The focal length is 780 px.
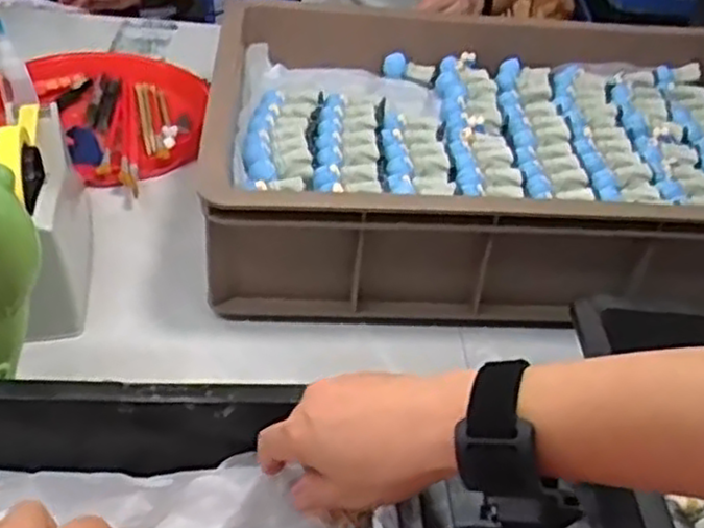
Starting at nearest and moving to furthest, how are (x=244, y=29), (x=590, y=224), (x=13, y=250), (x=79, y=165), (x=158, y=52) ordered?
1. (x=13, y=250)
2. (x=590, y=224)
3. (x=79, y=165)
4. (x=244, y=29)
5. (x=158, y=52)

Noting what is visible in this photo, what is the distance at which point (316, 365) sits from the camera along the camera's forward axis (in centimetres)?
59.9

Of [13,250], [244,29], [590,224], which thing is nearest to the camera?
[13,250]

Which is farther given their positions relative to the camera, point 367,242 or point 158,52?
point 158,52

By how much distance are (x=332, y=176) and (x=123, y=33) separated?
48.4cm

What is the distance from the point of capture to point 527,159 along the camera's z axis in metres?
0.70

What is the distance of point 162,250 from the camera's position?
69.1cm

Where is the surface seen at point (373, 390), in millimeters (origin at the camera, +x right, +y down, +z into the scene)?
(11, 62, 375)

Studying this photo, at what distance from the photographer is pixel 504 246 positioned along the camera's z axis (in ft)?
1.95

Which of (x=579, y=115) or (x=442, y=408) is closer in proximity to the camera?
(x=442, y=408)

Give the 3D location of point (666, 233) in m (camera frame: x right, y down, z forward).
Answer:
(0.237, -0.022, 0.584)

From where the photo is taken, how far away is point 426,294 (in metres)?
0.63

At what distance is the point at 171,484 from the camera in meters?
0.44

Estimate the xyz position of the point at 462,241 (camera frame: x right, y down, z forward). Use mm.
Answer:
(84, -16, 593)

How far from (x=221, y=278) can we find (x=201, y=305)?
4.5 centimetres

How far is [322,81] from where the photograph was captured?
2.730ft

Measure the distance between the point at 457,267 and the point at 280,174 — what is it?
173 millimetres

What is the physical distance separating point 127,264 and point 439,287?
26.7 cm

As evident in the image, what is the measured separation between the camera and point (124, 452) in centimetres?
46.9

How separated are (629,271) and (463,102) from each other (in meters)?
0.26

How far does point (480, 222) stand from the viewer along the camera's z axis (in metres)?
0.58

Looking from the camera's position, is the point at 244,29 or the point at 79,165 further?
the point at 244,29

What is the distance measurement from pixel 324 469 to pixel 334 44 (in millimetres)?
571
